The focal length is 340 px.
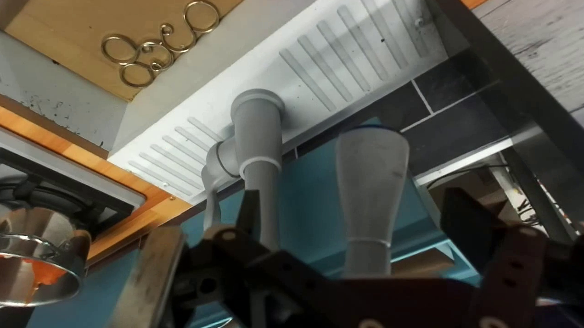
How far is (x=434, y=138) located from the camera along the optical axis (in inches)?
10.57

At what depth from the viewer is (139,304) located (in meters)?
0.084

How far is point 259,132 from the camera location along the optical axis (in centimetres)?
27.5

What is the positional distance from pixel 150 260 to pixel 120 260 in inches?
13.29

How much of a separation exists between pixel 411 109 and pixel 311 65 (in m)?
0.095

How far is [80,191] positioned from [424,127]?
33.7 cm

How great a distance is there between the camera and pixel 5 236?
28.8 centimetres

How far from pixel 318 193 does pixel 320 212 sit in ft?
0.054

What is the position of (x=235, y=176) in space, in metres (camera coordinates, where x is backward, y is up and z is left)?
(-0.284, -0.011, 0.048)

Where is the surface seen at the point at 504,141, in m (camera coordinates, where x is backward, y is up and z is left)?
(-0.235, 0.015, -0.149)

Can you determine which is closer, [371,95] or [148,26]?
[371,95]

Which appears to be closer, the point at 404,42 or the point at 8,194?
the point at 404,42

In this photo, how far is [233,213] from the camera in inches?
12.37

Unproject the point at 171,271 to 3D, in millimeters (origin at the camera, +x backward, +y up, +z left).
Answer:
(-96, -31, 34)

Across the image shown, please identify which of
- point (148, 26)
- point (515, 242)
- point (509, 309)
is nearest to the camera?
point (509, 309)

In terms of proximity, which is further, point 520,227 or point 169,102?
point 169,102

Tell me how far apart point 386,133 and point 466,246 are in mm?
72

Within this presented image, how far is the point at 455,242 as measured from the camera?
0.491 feet

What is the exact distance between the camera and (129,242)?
1.429 feet

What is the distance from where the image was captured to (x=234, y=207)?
0.317 m

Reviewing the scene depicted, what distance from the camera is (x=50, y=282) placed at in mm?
342

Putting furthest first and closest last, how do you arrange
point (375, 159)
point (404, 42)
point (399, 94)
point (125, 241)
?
point (125, 241)
point (399, 94)
point (404, 42)
point (375, 159)

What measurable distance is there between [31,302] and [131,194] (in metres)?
0.142
